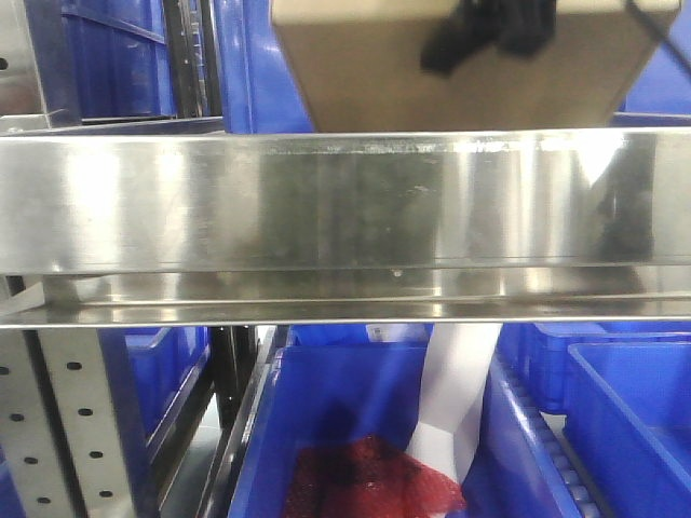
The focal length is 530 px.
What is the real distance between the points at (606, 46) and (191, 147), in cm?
25.1
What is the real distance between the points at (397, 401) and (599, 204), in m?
0.688
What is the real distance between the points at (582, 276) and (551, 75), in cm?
13.8
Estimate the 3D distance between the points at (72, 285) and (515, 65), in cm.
30.5
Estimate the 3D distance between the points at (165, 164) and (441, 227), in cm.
14.0
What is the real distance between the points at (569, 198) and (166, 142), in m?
0.200
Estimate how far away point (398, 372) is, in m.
0.887
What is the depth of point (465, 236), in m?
0.269
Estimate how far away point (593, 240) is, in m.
0.271
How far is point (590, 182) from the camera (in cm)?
26.2
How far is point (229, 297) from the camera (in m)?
0.309
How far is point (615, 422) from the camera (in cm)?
75.1
